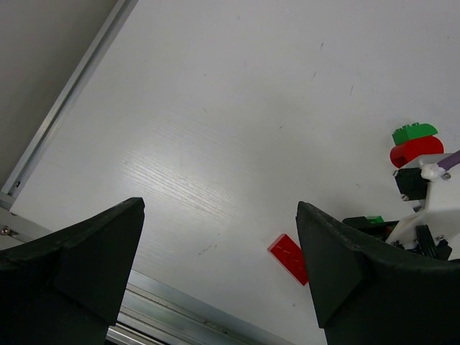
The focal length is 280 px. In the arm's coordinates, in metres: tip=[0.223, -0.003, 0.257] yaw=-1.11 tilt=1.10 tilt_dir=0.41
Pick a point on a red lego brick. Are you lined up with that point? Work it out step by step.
Red lego brick: at (284, 249)
Going straight down, the gripper lands at: (207, 224)
Offset right in the image ≈ 0.103 m
Offset up in the image ≈ -0.032 m
Image right, in the arm's axes = (cos(yaw), sin(yaw)) = (cos(-1.11), sin(-1.11)) = (0.445, -0.896)
Image up, in the arm's axes = (-sin(yaw), cos(yaw)) = (0.896, 0.445)
Move = offset right · image right + offset up · image up = 0.103 · (0.445, -0.896) + (-0.032) · (0.896, 0.445) = (0.017, -0.107) m
New position = tip + move = (0.223, -0.003) + (0.017, -0.107) = (0.240, -0.110) m
Distance to move = √(0.017² + (-0.107)²) = 0.108 m
Lined up (within 0.02 m)? 0.108 ≥ 0.02, so no
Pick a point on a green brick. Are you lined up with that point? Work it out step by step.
Green brick: at (414, 131)
Going straight down, the gripper lands at: (207, 224)
Offset right in the image ≈ 0.295 m
Offset up in the image ≈ 0.136 m
Image right, in the arm's axes = (cos(yaw), sin(yaw)) = (cos(-1.11), sin(-1.11)) = (0.445, -0.896)
Image up, in the arm's axes = (-sin(yaw), cos(yaw)) = (0.896, 0.445)
Move = offset right · image right + offset up · image up = 0.295 · (0.445, -0.896) + 0.136 · (0.896, 0.445) = (0.253, -0.204) m
New position = tip + move = (0.223, -0.003) + (0.253, -0.204) = (0.476, -0.207) m
Distance to move = √(0.253² + (-0.204)²) = 0.325 m
Lined up (within 0.02 m)? 0.325 ≥ 0.02, so no
